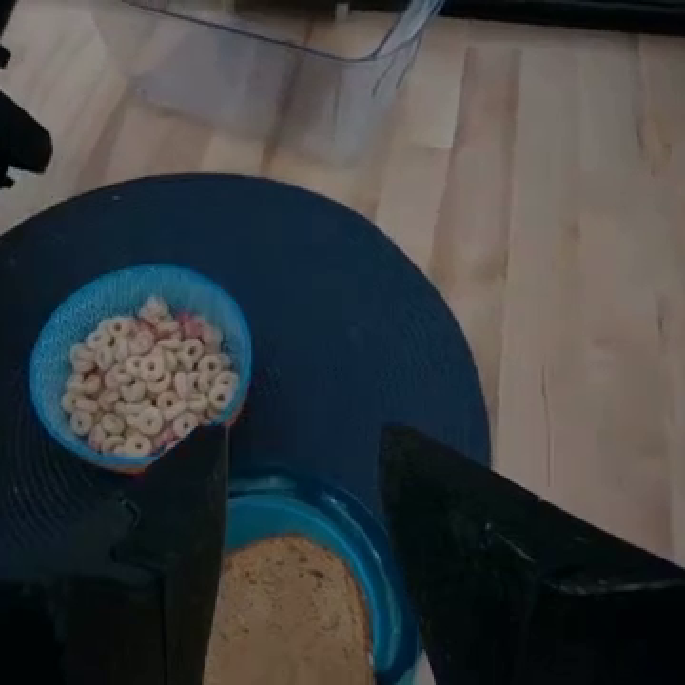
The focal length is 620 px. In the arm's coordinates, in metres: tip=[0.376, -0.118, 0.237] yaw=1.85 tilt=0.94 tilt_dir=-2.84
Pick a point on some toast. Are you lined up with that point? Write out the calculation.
Toast: pixel (290, 613)
Going straight down, the gripper lands at: (290, 649)
Gap right in the picture ≈ 0.001 m
Gap up in the picture ≈ 0.016 m
Picture right, in the arm's axes = (cos(yaw), sin(yaw)) = (cos(1.85), sin(1.85)) = (-0.276, 0.961)
Picture up, in the arm's axes = (-sin(yaw), cos(yaw)) = (-0.961, -0.276)
Move = gap right × picture right + gap up × picture up = 0.001 × (-0.276, 0.961) + 0.016 × (-0.961, -0.276) = (-0.016, -0.003) m
Target = tip + move = (0.376, -0.118) + (-0.016, -0.003) = (0.360, -0.121) m
Length of the move = √((-0.016)² + (-0.003)²) = 0.016 m
Lined up (within 0.02 m)? 0.016 < 0.02, so yes
